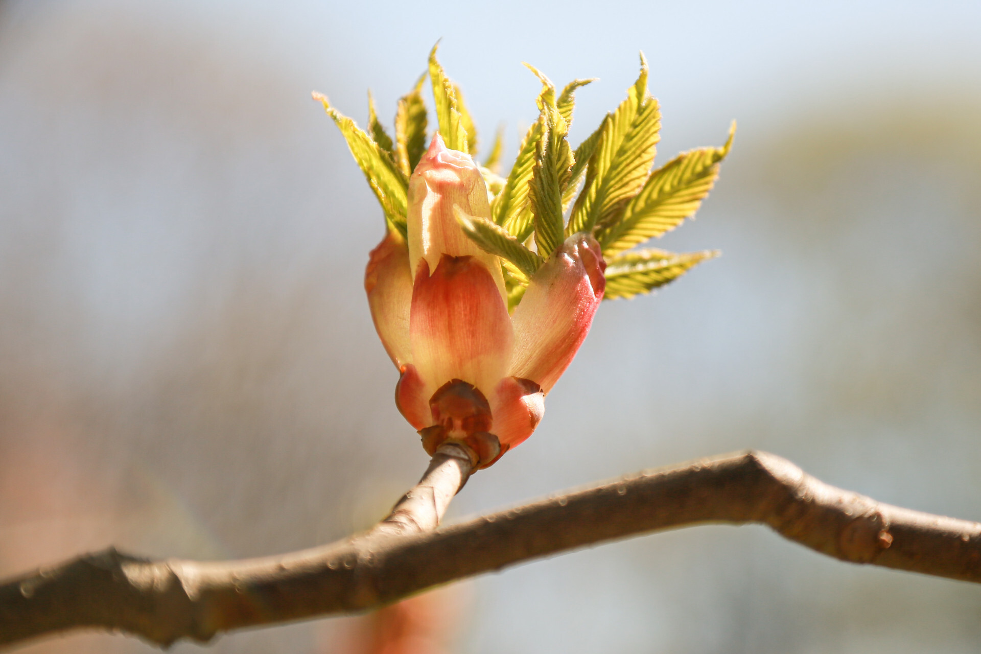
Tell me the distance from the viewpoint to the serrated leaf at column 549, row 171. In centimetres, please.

8 cm.

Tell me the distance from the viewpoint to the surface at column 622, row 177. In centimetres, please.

9 cm.

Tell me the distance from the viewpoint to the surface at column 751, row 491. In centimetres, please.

6 cm.

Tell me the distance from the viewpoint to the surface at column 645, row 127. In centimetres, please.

9 cm.

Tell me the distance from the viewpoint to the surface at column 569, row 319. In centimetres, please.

8 cm.

